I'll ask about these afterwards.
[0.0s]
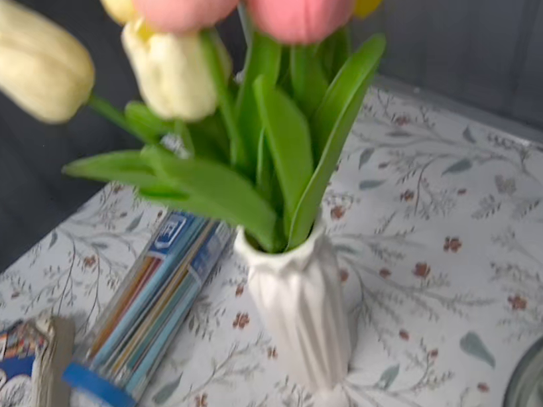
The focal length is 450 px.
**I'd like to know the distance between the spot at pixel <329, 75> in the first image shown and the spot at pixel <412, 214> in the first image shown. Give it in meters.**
0.304 m

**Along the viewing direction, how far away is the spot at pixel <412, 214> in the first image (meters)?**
0.457 m

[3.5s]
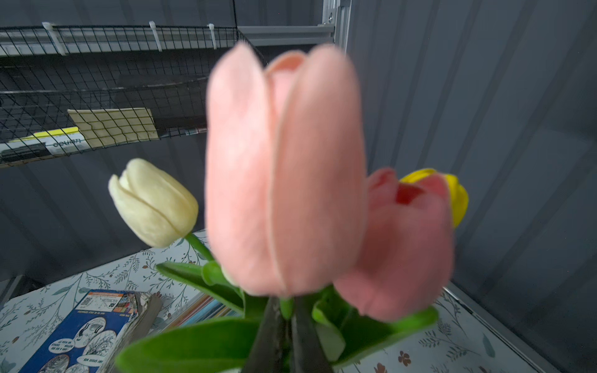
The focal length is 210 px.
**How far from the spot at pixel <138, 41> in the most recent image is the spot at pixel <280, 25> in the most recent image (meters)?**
0.256 m

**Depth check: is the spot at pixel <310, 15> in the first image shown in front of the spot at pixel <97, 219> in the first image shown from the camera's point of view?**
yes

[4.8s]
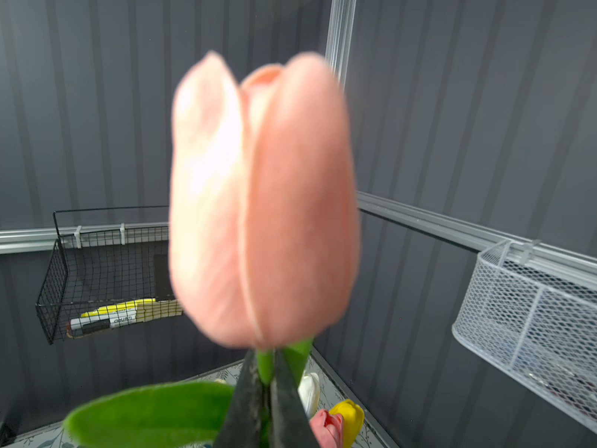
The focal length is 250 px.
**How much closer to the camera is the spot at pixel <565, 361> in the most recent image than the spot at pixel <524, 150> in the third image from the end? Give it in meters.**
0.196 m

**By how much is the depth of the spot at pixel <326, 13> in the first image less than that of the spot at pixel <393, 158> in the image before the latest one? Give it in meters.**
0.285 m

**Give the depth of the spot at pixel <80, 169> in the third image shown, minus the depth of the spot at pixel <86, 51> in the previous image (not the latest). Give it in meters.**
0.102 m

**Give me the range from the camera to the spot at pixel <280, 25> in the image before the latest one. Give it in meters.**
0.425 m

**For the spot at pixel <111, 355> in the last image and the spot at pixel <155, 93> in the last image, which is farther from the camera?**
the spot at pixel <111, 355> in the last image

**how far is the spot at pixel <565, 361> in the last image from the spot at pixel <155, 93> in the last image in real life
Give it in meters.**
0.659 m

